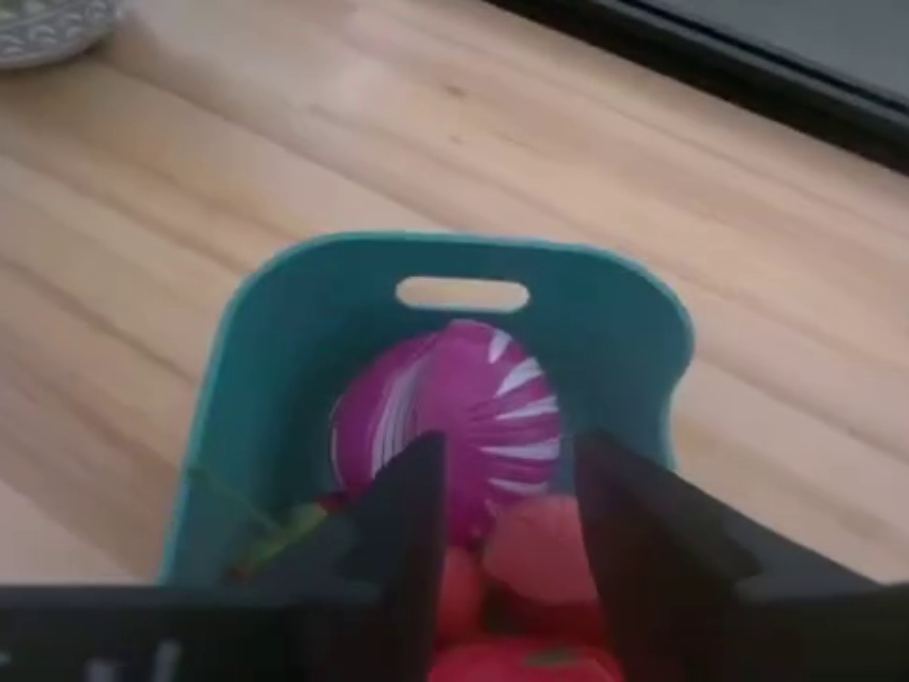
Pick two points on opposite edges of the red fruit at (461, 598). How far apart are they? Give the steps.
True size ≈ 1.7 cm
Edges: (457, 640), (466, 552)
Size in pixels = √((466 − 457)² + (640 − 552)²) = 88 px
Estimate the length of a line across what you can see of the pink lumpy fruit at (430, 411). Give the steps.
True size ≈ 4.6 cm
Edges: (386, 351), (502, 508)
Size in pixels = √((502 − 386)² + (508 − 351)²) = 195 px
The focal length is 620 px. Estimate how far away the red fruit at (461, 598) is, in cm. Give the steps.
Distance from the camera = focal length × true size ÷ size in pixels = 620 × 1.7 ÷ 88 = 12.0 cm
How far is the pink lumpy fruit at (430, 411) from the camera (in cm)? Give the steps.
Distance from the camera = focal length × true size ÷ size in pixels = 620 × 4.6 ÷ 195 = 14.6 cm
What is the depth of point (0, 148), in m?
0.226
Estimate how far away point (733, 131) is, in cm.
26.5
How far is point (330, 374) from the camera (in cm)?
16.2
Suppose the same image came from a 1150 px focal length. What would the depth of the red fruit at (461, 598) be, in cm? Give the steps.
Distance from the camera = focal length × true size ÷ size in pixels = 1150 × 1.7 ÷ 88 = 22.2 cm
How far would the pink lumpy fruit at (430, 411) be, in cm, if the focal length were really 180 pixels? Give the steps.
Distance from the camera = focal length × true size ÷ size in pixels = 180 × 4.6 ÷ 195 = 4.2 cm
